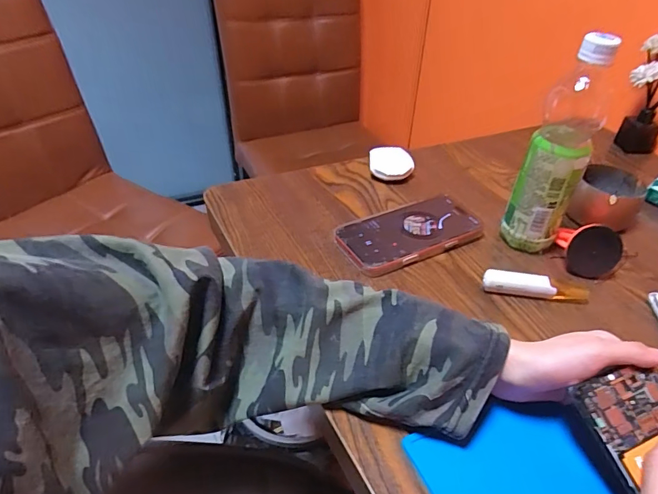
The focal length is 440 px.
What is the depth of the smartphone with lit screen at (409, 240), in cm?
49.9
